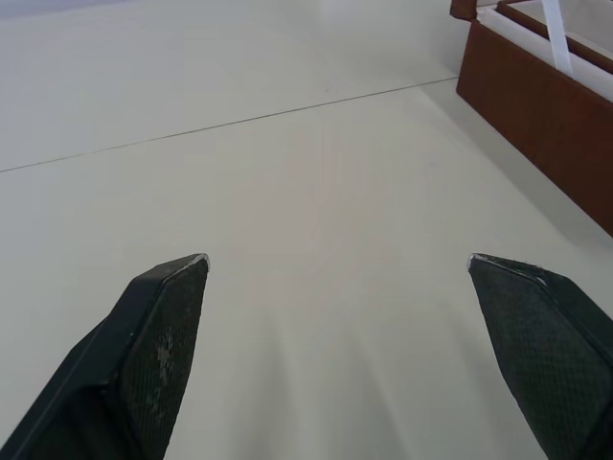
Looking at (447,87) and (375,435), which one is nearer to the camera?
(375,435)

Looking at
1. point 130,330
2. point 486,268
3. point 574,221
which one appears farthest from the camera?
point 574,221

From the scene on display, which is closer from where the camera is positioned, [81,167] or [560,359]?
[560,359]

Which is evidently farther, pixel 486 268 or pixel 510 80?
pixel 510 80

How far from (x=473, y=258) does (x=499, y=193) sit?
0.446ft

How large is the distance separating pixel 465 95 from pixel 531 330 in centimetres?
25.3

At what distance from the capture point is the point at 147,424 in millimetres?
62

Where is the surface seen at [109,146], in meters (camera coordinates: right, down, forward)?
(-0.145, -0.061, 0.279)

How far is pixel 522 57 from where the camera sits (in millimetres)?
220

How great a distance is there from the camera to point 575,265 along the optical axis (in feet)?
0.57

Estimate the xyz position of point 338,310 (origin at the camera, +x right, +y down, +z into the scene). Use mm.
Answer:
(14, 36, 165)

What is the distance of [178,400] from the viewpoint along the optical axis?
0.08 m

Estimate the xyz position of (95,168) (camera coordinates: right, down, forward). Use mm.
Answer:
(-146, -42, 261)

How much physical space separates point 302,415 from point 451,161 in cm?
17.4

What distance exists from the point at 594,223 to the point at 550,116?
6.3 cm

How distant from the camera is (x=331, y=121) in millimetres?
277

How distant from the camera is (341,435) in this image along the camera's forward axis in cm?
13.2

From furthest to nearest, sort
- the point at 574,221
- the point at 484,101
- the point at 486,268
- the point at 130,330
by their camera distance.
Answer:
the point at 484,101, the point at 574,221, the point at 486,268, the point at 130,330

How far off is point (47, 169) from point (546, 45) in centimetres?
32.7

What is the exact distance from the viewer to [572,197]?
0.668 ft

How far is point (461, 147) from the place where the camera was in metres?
0.25

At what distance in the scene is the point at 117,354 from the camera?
5.8 centimetres

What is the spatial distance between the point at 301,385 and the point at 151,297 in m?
0.09
